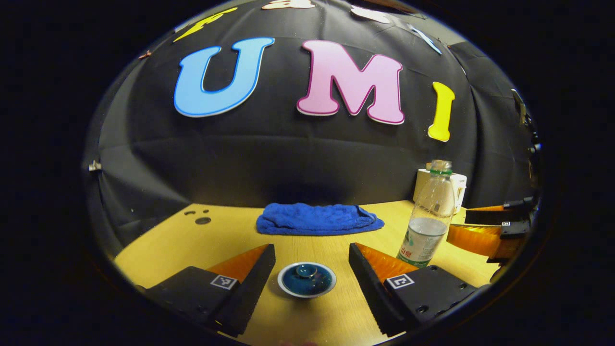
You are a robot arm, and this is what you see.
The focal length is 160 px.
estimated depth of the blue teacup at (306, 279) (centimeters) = 16.6
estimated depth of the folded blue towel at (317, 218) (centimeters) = 42.9
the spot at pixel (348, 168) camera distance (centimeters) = 46.7
